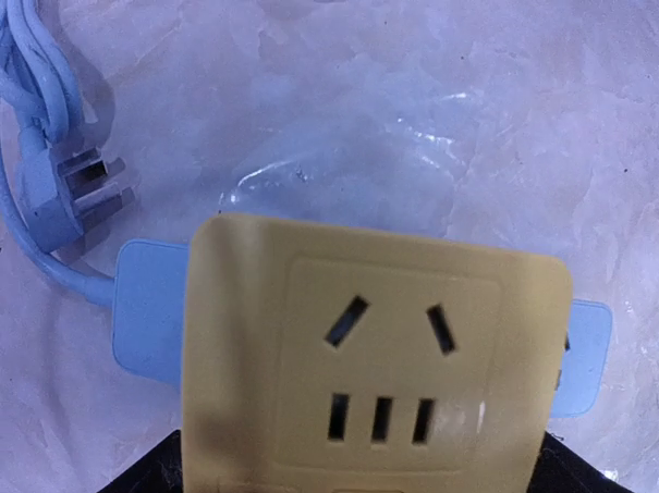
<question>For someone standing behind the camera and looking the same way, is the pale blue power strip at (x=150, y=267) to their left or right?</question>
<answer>left</answer>
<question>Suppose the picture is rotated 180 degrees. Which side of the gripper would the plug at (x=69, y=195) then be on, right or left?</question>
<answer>right</answer>
